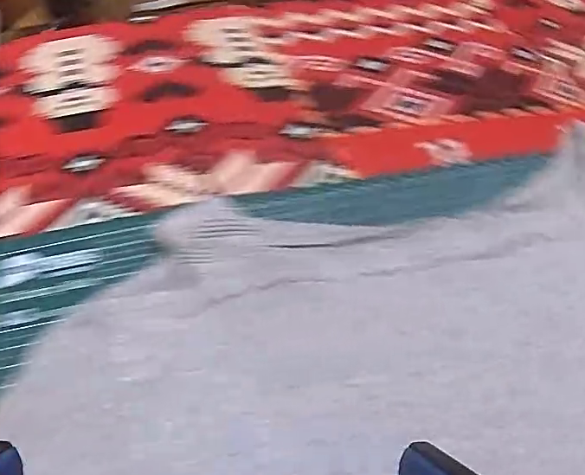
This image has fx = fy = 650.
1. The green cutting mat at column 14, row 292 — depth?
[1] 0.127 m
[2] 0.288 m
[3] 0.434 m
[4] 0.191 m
2
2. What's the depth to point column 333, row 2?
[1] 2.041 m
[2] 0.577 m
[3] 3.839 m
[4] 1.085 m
2
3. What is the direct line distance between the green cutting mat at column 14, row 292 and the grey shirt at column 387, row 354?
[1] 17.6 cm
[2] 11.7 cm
1
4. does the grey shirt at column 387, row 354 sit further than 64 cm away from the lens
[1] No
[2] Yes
1
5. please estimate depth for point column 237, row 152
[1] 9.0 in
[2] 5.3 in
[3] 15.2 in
3
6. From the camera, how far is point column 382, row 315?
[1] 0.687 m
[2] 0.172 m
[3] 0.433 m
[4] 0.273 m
4
